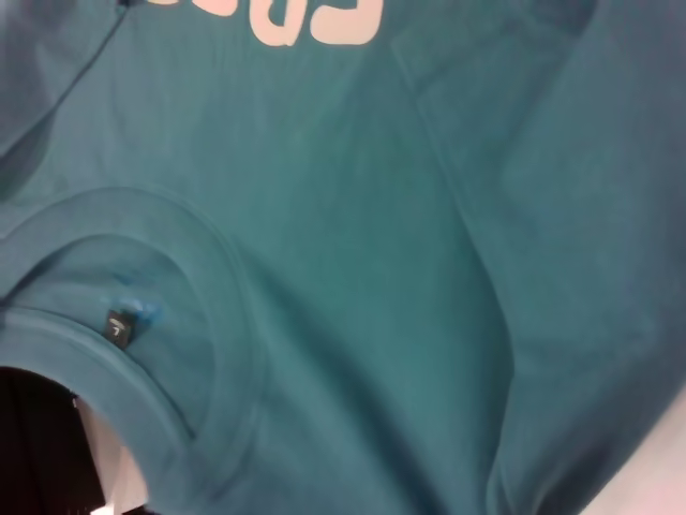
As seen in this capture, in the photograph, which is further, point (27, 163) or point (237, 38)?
point (27, 163)

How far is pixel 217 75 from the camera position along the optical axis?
297 mm

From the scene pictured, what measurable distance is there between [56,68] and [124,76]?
0.059m

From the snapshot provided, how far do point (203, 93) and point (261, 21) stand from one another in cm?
4.7

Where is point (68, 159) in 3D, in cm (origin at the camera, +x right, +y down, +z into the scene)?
(-16.1, -5.7, 37.6)

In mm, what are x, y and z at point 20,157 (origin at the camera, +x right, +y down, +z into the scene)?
(-201, -62, 400)

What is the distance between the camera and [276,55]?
0.900 feet

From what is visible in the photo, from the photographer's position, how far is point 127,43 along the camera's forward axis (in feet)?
1.096

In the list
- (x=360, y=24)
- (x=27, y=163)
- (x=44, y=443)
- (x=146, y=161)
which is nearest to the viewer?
(x=360, y=24)

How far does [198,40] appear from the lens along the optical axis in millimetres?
302

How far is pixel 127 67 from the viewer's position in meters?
0.336

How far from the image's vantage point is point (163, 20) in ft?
1.034

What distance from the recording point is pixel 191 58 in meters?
0.307

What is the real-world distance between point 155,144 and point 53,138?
0.094 meters

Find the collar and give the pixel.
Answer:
(206, 260)

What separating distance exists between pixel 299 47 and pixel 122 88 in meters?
0.122

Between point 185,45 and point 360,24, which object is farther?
point 185,45

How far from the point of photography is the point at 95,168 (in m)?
0.360
